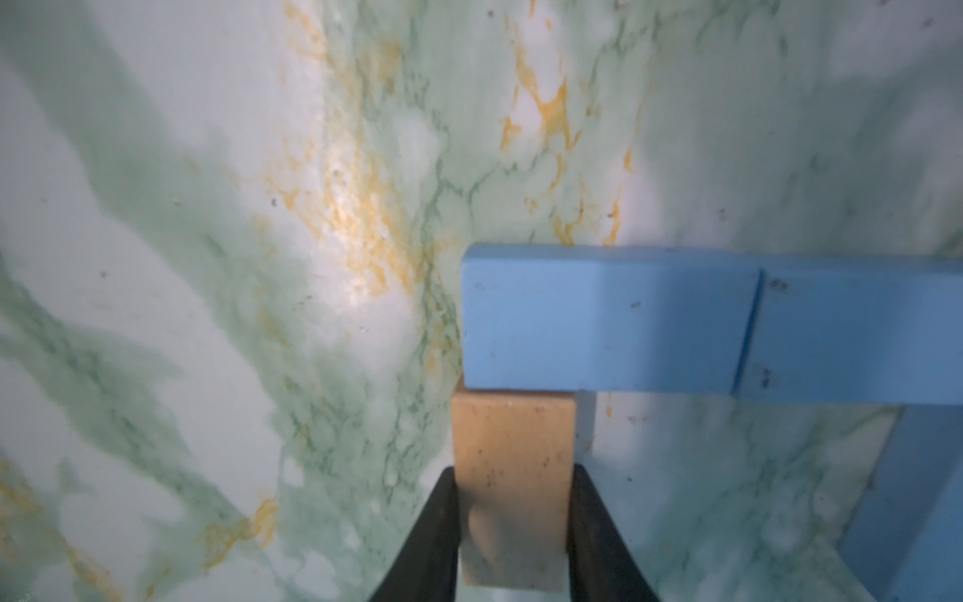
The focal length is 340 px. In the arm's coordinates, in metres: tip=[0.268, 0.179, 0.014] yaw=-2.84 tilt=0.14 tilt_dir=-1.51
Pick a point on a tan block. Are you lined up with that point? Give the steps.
Tan block: at (513, 458)
Spot straight below the gripper: (502, 486)
Offset right in the image ≈ 0.002 m
Offset up in the image ≈ 0.016 m
Image right, in the arm's axes = (cos(yaw), sin(yaw)) = (cos(-2.84), sin(-2.84)) = (-0.955, -0.297)
Image up, in the arm's axes = (-sin(yaw), cos(yaw)) = (0.297, -0.955)
Move = offset right × image right + offset up × image up = 0.002 × (-0.955, -0.297) + 0.016 × (0.297, -0.955) = (0.003, -0.016) m
New position = tip + move = (0.268, 0.179) + (0.003, -0.016) = (0.271, 0.163) m
Distance to move = √(0.003² + (-0.016)²) = 0.016 m
Lined up (within 0.02 m)? 0.016 < 0.02, so yes
